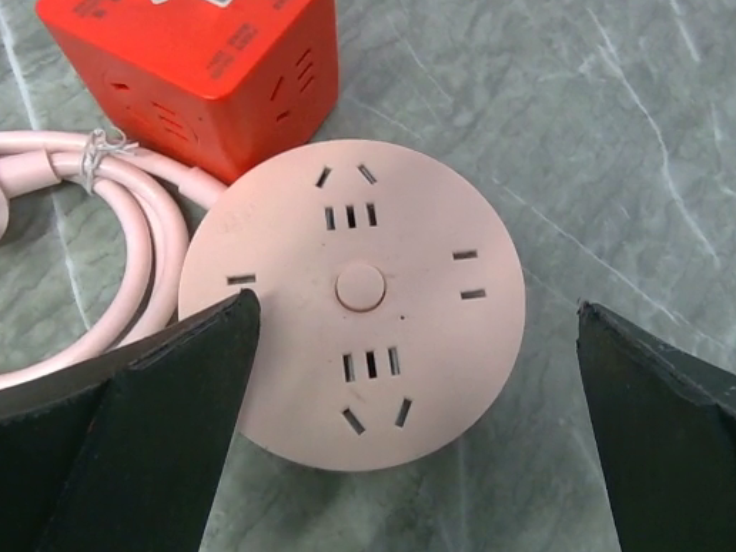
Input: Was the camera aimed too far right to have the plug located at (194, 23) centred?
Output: yes
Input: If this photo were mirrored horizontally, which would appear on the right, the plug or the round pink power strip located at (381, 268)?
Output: the plug
